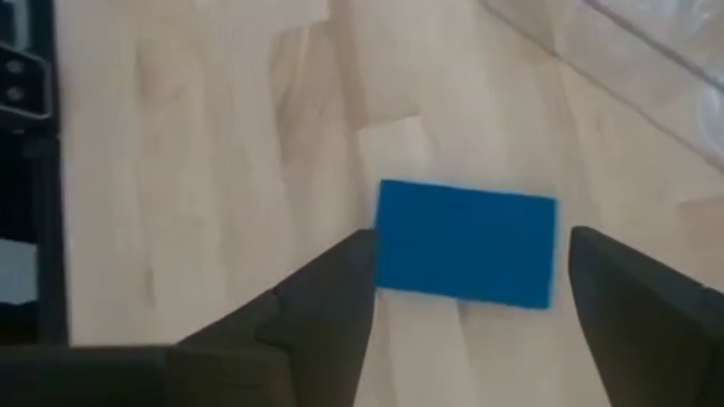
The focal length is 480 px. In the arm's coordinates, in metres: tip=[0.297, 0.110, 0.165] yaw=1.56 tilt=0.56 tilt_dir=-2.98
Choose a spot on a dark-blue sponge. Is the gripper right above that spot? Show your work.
Dark-blue sponge: pixel (466, 244)
Where the gripper would land: (483, 255)
Gap right in the picture ≈ -0.009 m
Gap up in the picture ≈ 0.006 m
Picture right, in the arm's axes = (cos(yaw), sin(yaw)) = (cos(1.56), sin(1.56)) = (0.011, 1.000)
Picture up, in the arm's axes = (-sin(yaw), cos(yaw)) = (-1.000, 0.011)
Move = gap right × picture right + gap up × picture up = -0.009 × (0.011, 1.000) + 0.006 × (-1.000, 0.011) = (-0.006, -0.009) m
Goal = tip + move = (0.297, 0.110) + (-0.006, -0.009) = (0.291, 0.101) m
Length of the move = √((-0.006)² + (-0.009)²) = 0.011 m
Lined up (within 0.02 m)? 0.011 < 0.02, so yes
